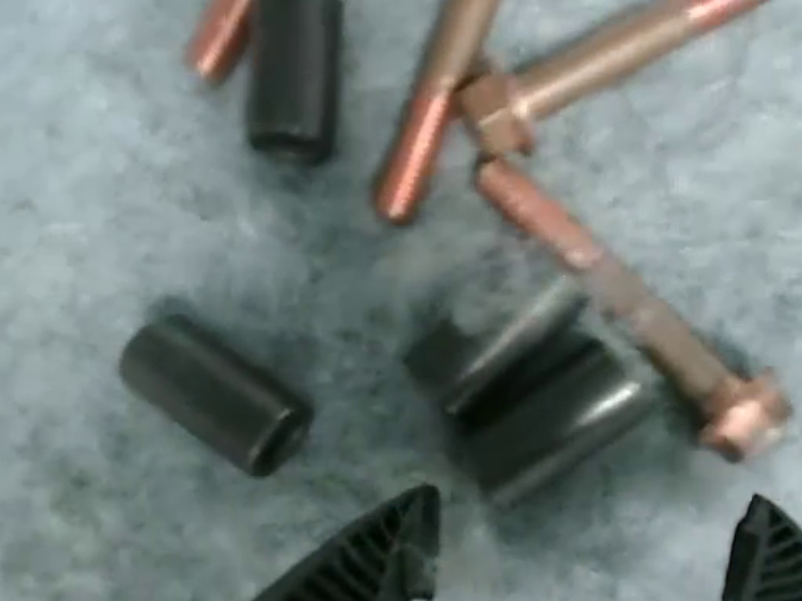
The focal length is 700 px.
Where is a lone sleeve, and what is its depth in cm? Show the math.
Location: (215, 396)
Opposite edges: (135, 334), (295, 450)
Apparent size = √((295 - 135)² + (450 - 334)²) = 198 px
True size ≈ 3.7 cm
Distance from the camera = focal length × true size / apparent size = 700 × 3.7 / 198 = 13.1 cm
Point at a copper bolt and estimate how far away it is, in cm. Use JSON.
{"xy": [633, 313], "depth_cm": 13.8}
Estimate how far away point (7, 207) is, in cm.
15.4
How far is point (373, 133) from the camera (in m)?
0.148
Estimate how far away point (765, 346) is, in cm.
13.7
